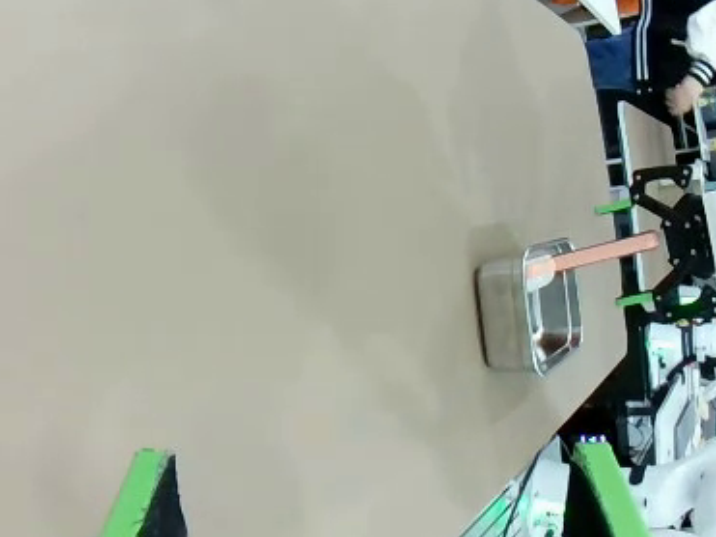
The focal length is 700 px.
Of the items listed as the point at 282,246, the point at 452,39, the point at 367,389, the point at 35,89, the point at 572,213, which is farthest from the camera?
the point at 572,213

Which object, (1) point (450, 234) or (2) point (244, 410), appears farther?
(1) point (450, 234)

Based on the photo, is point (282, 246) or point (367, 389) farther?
point (367, 389)

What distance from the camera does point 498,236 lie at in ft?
2.422

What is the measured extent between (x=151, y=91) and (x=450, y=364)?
1.205 feet

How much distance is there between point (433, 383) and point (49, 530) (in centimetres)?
36.9

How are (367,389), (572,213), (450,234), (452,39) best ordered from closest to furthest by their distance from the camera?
1. (367,389)
2. (450,234)
3. (452,39)
4. (572,213)

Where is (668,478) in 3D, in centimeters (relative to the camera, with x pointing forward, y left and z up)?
(103.7, -50.8, -34.3)

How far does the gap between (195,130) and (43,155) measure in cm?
10.4

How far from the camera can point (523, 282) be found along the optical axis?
0.640 meters

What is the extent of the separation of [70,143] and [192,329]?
11.7 centimetres

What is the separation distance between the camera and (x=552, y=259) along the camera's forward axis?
68.8 cm

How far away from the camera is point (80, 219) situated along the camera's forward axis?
0.312m

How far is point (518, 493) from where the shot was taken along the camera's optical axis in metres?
1.081

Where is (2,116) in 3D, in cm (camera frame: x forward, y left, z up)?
(28.0, 15.8, 6.7)

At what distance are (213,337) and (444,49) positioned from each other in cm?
42.1

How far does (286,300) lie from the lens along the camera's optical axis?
1.427ft

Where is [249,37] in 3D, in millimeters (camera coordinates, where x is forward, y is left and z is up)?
(426, 69, 147)

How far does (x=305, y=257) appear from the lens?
0.457 m

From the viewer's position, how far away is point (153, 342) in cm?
34.3

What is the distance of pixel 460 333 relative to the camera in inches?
25.12

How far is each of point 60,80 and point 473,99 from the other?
0.498m

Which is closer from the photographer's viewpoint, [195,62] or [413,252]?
[195,62]
